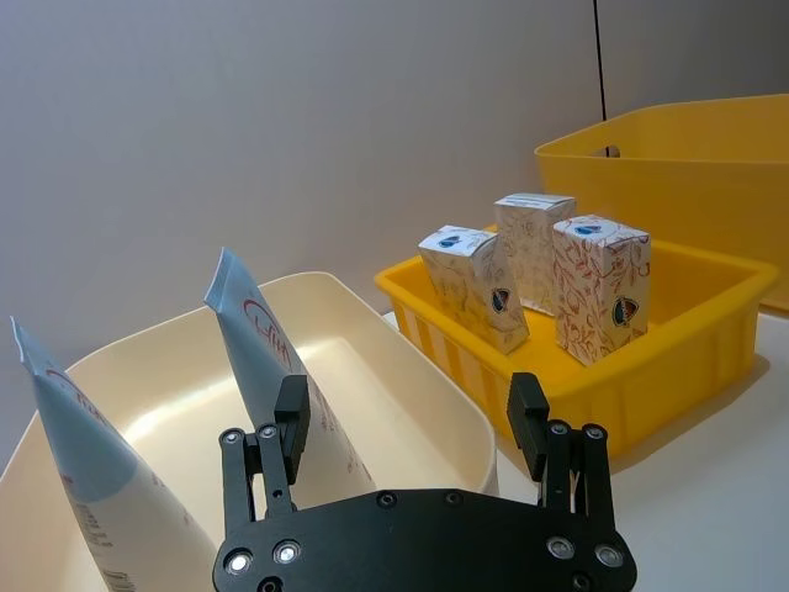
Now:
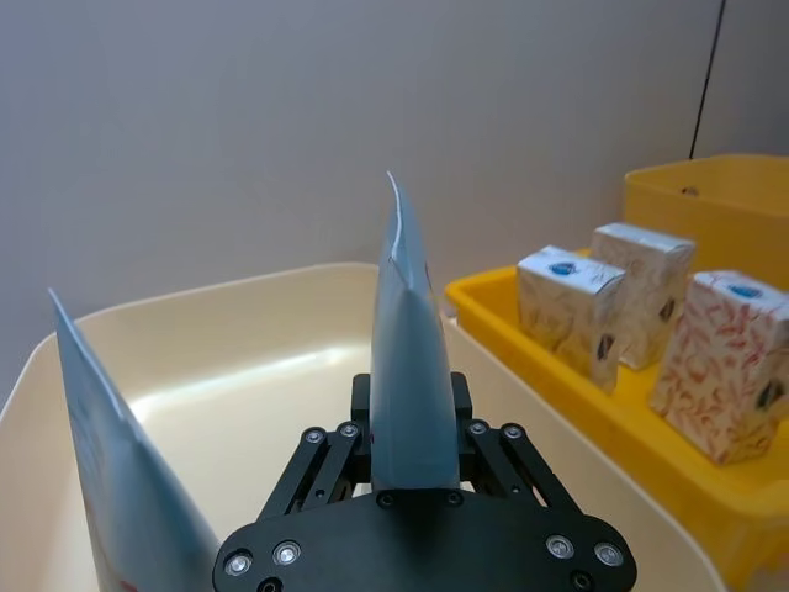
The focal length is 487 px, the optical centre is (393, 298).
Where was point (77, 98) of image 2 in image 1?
[50, 186]
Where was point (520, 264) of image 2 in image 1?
[420, 245]
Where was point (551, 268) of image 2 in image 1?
[441, 243]
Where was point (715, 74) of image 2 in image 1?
[605, 42]
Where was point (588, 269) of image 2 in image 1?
[469, 237]
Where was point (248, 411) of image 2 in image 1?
[231, 408]
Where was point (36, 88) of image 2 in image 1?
[20, 185]
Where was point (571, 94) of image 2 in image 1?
[465, 91]
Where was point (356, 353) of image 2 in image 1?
[320, 351]
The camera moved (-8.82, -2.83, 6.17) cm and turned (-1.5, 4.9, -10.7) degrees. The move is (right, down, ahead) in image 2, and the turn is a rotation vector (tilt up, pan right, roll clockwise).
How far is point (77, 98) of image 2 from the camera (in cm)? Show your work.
In image 1: (50, 186)
Lens distortion: small
Corrected for the turn = (50, 186) rotated by (1.5, -4.9, 10.7) degrees = (11, 94)
Parallax in x = 11 − 77 = -66 px
Pixels from centre = 11 − 393 = -382 px
Depth = (focal length × move right − pixels from centre × move ahead) / parallax = (487 × (-8.82) − (-382) × 6.17) / (-66) = (-4295.34 − (-2356.94)) / (-66) = -1938.4 / (-66) = 29.4 cm
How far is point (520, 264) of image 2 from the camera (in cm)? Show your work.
In image 1: (420, 245)
Lens distortion: small
Corrected for the turn = (420, 245) rotated by (1.5, -4.9, 10.7) degrees = (389, 234)
Parallax in x = 389 − 520 = -131 px
Pixels from centre = 389 − 393 = -4 px
Depth = (focal length × move right − pixels from centre × move ahead) / parallax = (487 × (-8.82) − (-4) × 6.17) / (-131) = (-4295.34 − (-24.68)) / (-131) = -4270.66 / (-131) = 32.6 cm
